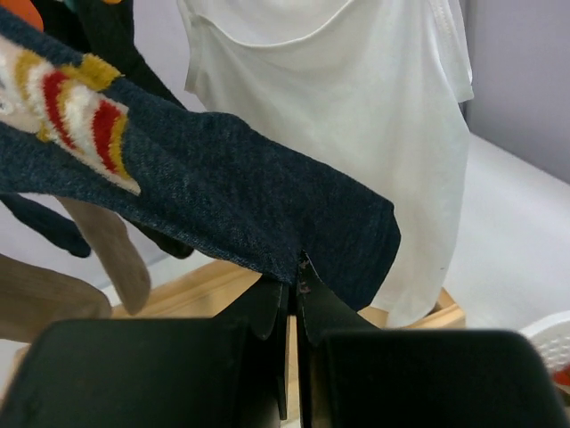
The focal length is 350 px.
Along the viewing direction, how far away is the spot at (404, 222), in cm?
31.8

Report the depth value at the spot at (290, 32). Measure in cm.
24.7

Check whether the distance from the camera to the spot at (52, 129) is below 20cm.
Yes.

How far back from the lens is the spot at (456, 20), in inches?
7.3

